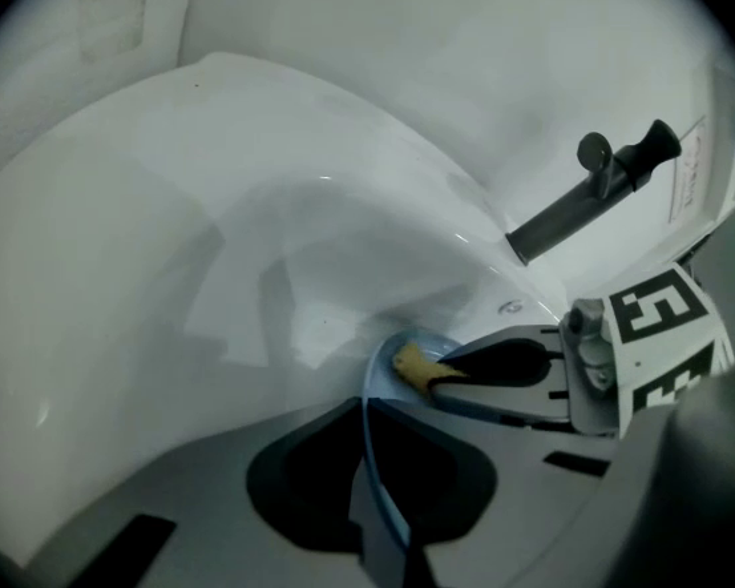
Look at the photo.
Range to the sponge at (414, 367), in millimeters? 158
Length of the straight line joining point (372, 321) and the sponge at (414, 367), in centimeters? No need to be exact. 5
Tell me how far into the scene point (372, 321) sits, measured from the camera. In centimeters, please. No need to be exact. 17
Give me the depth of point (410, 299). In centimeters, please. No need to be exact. 17
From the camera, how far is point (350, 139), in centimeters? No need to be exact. 11
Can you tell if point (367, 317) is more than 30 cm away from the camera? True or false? False
